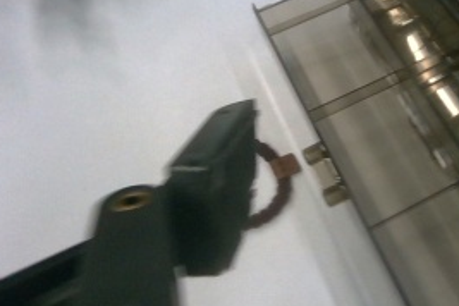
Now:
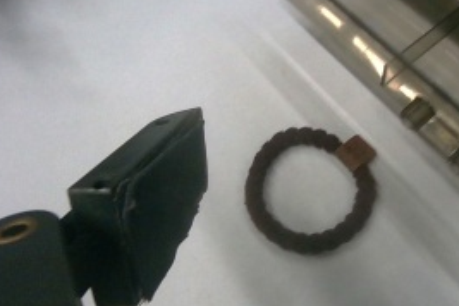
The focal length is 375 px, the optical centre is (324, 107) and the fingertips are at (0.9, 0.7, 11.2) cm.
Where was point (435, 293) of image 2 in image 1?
[304, 278]
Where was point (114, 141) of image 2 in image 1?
[126, 116]
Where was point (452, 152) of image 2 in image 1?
[328, 186]
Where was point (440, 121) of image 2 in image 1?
[328, 163]
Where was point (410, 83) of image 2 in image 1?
[321, 130]
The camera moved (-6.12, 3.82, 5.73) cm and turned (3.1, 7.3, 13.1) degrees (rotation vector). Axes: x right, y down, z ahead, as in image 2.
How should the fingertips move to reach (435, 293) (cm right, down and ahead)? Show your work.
Match in image 1: (304, 278)
Lens distortion: small
Without the rotation = (304, 278) rotated by (-3.1, -7.3, -13.1) degrees = (298, 310)
Disparity in x = 298 − 435 = -137 px
Pixels from centre = 298 − 324 = -26 px
Depth = (focal length × move right − pixels from centre × move ahead) ÷ disparity = (375 × (-6.12) − (-26) × 5.73) ÷ (-137) = (-2295 − (-148.98)) ÷ (-137) = -2146.02 ÷ (-137) = 15.7 cm
Right of the camera = (x − centre x) × depth ÷ focal length = (435 − 324) × 15.7 ÷ 375 = 4.6 cm
Down from the camera = (y − centre y) × depth ÷ focal length = (293 − 107) × 15.7 ÷ 375 = 7.8 cm
From the fingertips = (right, down, depth) − fingertips = (4.6, 7.8, 15.7) − (0.9, 0.7, 11.2) = (3.7, 7.1, 4.5) cm
Between the fingers? no
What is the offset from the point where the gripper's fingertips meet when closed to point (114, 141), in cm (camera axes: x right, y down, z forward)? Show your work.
Match in image 1: (126, 116)
Lens distortion: small
Without the rotation = (126, 116) rotated by (-3.1, -7.3, -13.1) degrees = (69, 192)
Disparity in y = 192 − 141 = 51 px
Pixels from centre = 192 − 107 = 85 px
Depth = (focal length × move down − pixels from centre × move ahead) ÷ disparity = (375 × 3.82 − 85 × 5.73) ÷ 51 = (1432.5 − 487.05) ÷ 51 = 945.45 ÷ 51 = 18.5 cm
Right of the camera = (x − centre x) × depth ÷ focal length = (114 − 324) × 18.5 ÷ 375 = -10.4 cm
Down from the camera = (y − centre y) × depth ÷ focal length = (141 − 107) × 18.5 ÷ 375 = 1.7 cm
From the fingertips = (right, down, depth) − fingertips = (-10.4, 1.7, 18.5) − (0.9, 0.7, 11.2) = (-11.3, 1.0, 7.3) cm
Between the fingers? no
